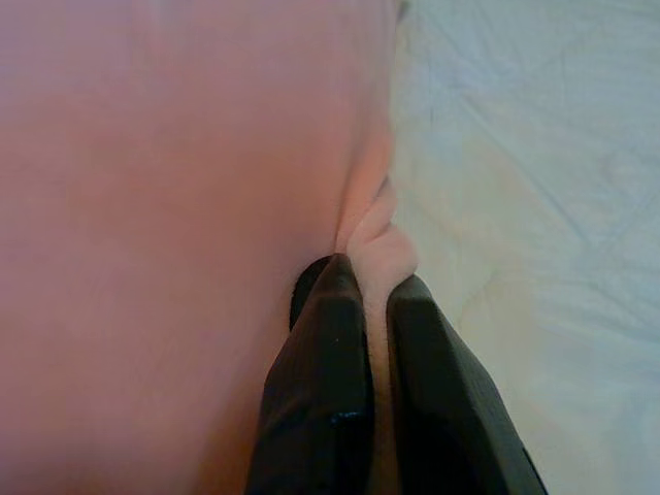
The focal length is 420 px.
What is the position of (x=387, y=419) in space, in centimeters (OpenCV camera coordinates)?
(0.9, 2.8, 6.8)

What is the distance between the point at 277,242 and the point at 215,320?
0.024 m

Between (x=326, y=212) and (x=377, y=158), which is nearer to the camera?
(x=326, y=212)

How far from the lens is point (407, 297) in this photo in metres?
0.075

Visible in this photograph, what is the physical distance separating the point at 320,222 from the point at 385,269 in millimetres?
27

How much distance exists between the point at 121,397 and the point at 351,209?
63 mm

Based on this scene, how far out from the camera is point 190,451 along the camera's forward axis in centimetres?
7.3

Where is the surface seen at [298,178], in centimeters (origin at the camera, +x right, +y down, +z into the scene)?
(-0.8, -1.7, 10.8)

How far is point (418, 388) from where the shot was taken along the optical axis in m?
0.060

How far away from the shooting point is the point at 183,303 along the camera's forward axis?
0.278 feet

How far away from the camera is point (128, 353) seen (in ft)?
0.257

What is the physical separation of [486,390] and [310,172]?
0.068 metres

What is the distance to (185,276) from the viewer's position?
0.087m

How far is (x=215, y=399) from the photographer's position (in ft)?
0.255

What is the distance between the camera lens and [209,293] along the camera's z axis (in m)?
0.087

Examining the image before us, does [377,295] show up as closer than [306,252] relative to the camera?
Yes

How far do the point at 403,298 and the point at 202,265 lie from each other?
44 millimetres

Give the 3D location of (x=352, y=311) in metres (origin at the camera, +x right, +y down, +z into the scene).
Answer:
(0.004, 0.011, 0.070)

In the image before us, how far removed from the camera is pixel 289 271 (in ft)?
0.315

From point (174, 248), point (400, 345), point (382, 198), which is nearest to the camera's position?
point (400, 345)

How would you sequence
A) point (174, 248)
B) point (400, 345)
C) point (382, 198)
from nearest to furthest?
point (400, 345), point (174, 248), point (382, 198)

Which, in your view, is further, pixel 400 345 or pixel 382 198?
pixel 382 198

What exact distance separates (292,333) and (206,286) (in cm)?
2.6
